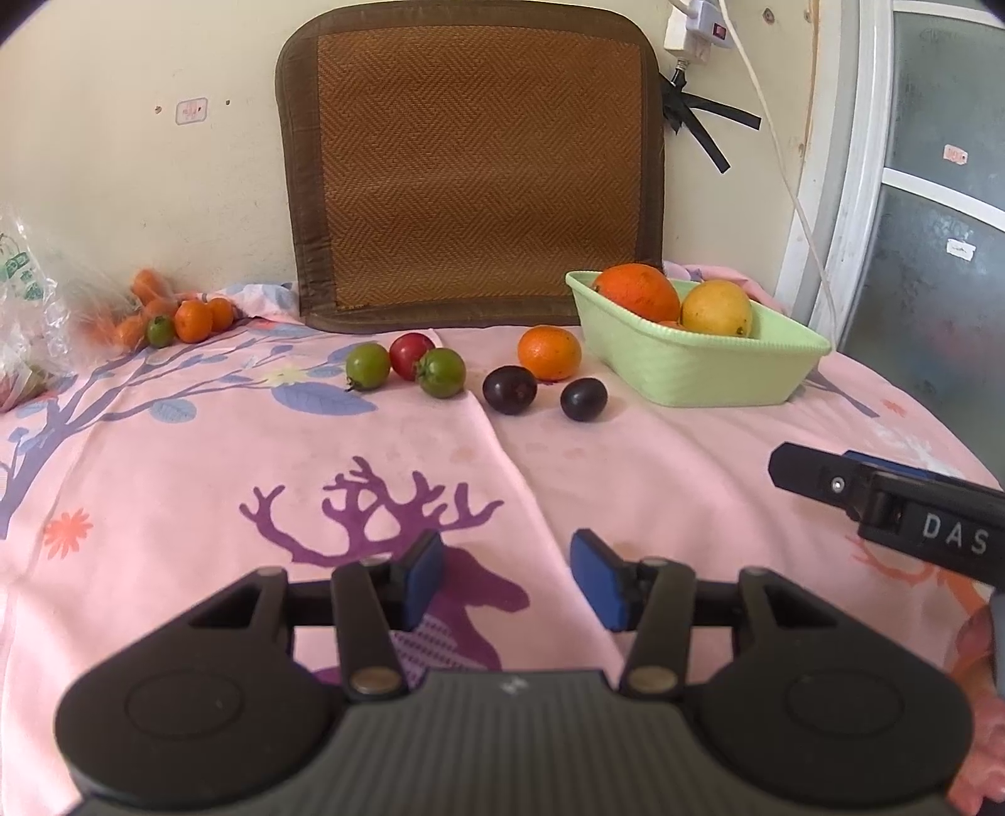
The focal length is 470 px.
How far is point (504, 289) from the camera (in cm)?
43.9
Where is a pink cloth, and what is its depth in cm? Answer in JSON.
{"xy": [173, 471], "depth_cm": 18.3}
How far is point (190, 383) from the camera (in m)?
0.259
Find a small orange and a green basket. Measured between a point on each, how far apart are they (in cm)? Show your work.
Small orange: at (549, 352), depth ≈ 28.6 cm
Green basket: at (678, 370), depth ≈ 26.0 cm
Gap across the image ≈ 7.5 cm
Depth gap = 28.6 - 26.0 = 2.6 cm
Total distance = sqrt(gap across the image^2 + depth gap^2) = sqrt(7.5^2 + 2.6^2) = 7.9 cm
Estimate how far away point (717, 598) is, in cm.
8.6
